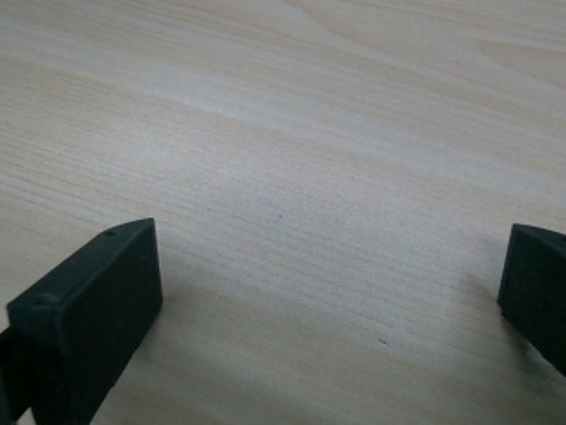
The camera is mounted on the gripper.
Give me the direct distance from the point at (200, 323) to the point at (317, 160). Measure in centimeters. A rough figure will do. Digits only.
8
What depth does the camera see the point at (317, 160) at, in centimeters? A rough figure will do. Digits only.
16
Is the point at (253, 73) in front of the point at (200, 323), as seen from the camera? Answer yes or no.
no
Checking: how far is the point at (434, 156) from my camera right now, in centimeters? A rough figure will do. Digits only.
16
